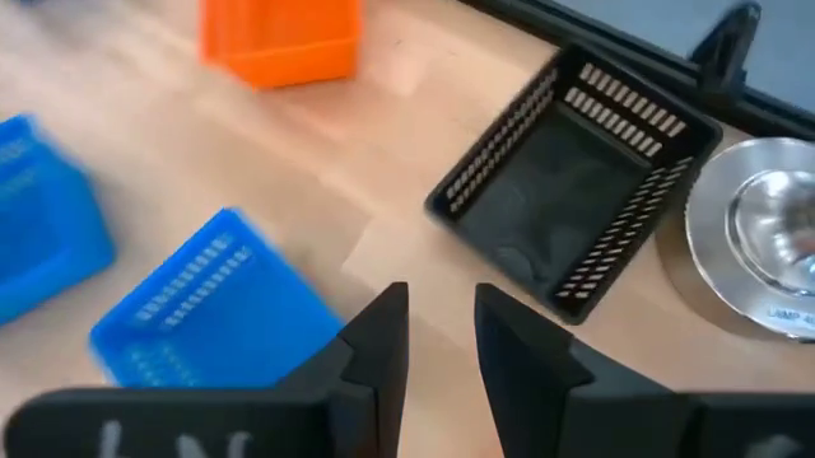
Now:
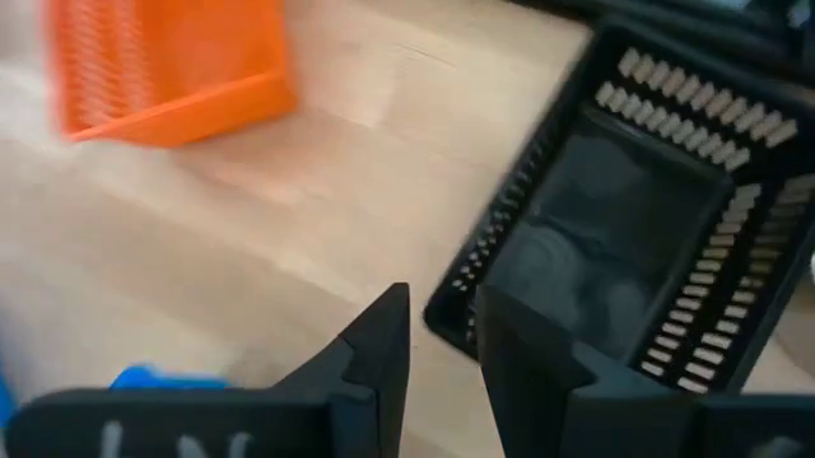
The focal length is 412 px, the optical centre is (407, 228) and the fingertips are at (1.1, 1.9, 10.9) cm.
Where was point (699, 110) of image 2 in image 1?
[627, 108]
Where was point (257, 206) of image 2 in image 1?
[313, 138]
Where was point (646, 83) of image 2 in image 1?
[595, 86]
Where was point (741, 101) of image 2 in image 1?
[653, 106]
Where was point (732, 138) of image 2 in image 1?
[650, 132]
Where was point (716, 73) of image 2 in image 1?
[639, 84]
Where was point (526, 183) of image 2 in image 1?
[505, 145]
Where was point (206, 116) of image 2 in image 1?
[295, 66]
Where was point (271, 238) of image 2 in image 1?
[320, 161]
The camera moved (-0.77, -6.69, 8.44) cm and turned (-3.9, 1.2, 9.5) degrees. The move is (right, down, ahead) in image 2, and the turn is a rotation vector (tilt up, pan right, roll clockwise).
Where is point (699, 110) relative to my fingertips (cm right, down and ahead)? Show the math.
In image 1: (627, 108)
Lens distortion: small
Corrected for the turn = (627, 108) rotated by (3.9, -1.2, -9.5) degrees = (596, 44)
Parallax in x = 596 − 699 = -103 px
Pixels from centre = 596 − 407 = 189 px
Depth = (focal length × move right − pixels from centre × move ahead) / parallax = (412 × (-0.77) − 189 × 8.44) / (-103) = (-317.24 − 1595.16) / (-103) = -1912.4 / (-103) = 18.6 cm
Right of the camera ≈ 13.4 cm
Down from the camera ≈ -5.4 cm
Offset = (right, down, depth) − fingertips = (13.4, -5.4, 18.6) − (1.1, 1.9, 10.9) = (12.3, -7.3, 7.7) cm
Would closing now pinch that exact spot? no
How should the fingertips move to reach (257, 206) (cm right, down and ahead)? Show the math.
In image 1: (313, 138)
Lens distortion: small
Corrected for the turn = (313, 138) rotated by (3.9, -1.2, -9.5) degrees = (286, 126)
Parallax in y = 126 − 206 = -80 px
Pixels from centre = 126 − 228 = -102 px
Depth = (focal length × move down − pixels from centre × move ahead) / parallax = (412 × (-6.69) − (-102) × 8.44) / (-80) = (-2756.28 − (-860.88)) / (-80) = -1895.4 / (-80) = 23.7 cm
Right of the camera = (x − centre x) × depth / focal length = (257 − 407) × 23.7 / 412 = -8.6 cm
Down from the camera = (y − centre y) × depth / focal length = (206 − 228) × 23.7 / 412 = -1.3 cm
Offset = (right, down, depth) − fingertips = (-8.6, -1.3, 23.7) − (1.1, 1.9, 10.9) = (-9.7, -3.2, 12.8) cm
Would closing now pinch that exact spot? no
